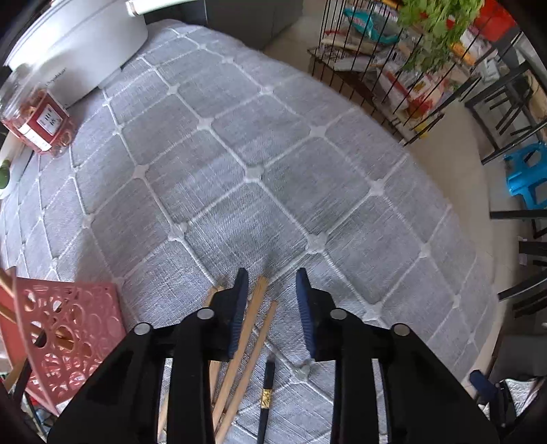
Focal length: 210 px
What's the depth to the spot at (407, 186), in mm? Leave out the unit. 161
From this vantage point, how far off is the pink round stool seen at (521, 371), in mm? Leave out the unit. not in view
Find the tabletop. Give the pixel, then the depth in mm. (274, 170), 158mm
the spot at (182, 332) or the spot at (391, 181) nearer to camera spot at (182, 332)
